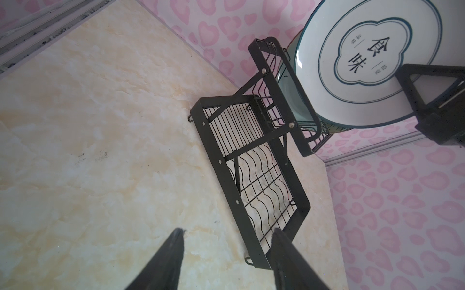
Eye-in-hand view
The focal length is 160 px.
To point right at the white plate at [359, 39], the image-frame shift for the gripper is up.
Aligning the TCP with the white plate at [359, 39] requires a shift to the right.
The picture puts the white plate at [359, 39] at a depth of 0.245 metres.
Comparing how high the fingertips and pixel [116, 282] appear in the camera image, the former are higher.
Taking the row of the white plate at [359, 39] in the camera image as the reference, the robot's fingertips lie below it.
